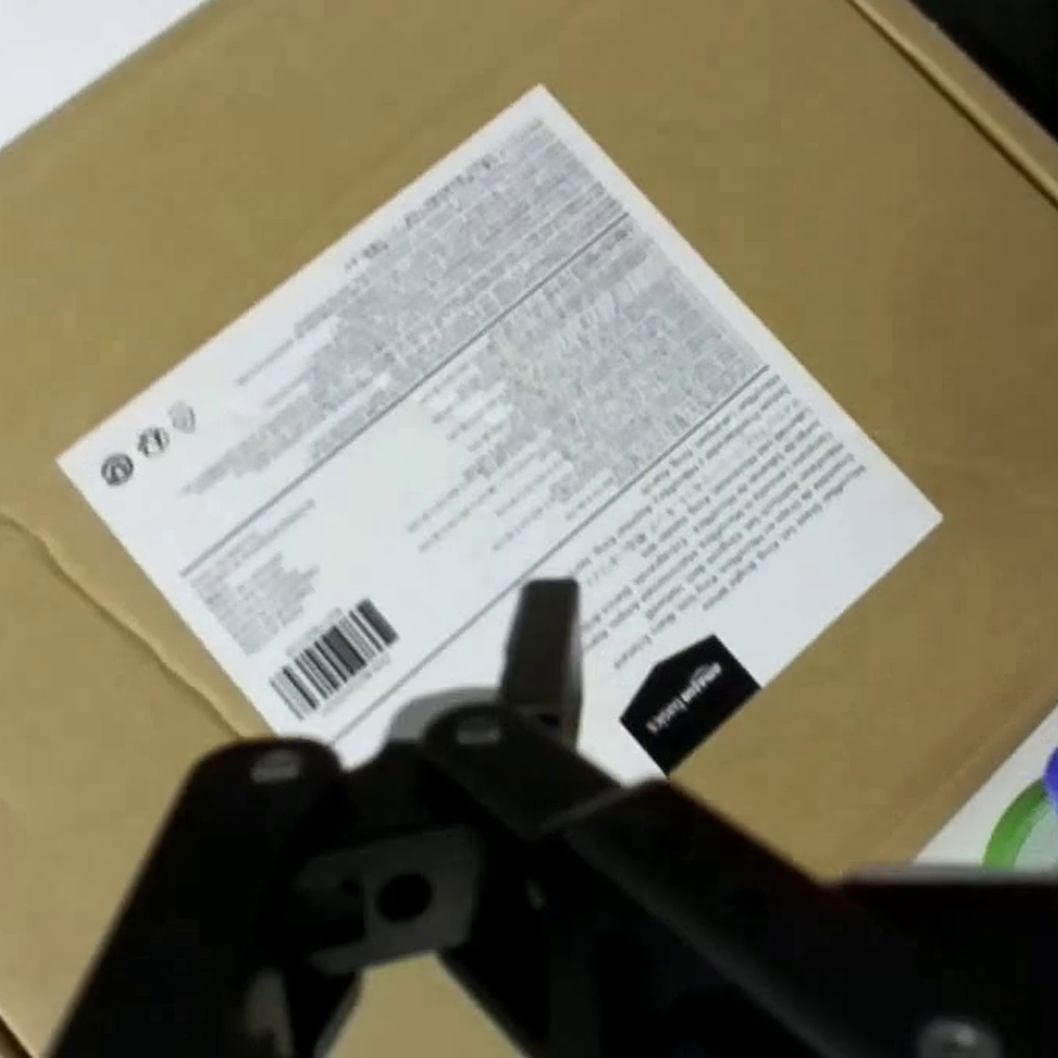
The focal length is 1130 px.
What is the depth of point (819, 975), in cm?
7.5
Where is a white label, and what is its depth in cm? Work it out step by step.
Location: (501, 406)
Opposite edges: (252, 700), (742, 304)
Apparent size = √((742 - 252)² + (700 - 304)²) = 630 px
Physical size ≈ 13.7 cm
Distance from the camera = focal length · physical size / apparent size = 1130 · 13.7 / 630 = 24.6 cm
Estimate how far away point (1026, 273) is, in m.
0.263
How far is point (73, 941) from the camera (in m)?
0.227
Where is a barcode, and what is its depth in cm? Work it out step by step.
Location: (342, 653)
Opposite edges: (283, 701), (385, 619)
Apparent size = √((385 - 283)² + (701 - 619)²) = 131 px
Physical size ≈ 2.7 cm
Distance from the camera = focal length · physical size / apparent size = 1130 · 2.7 / 131 = 23.3 cm
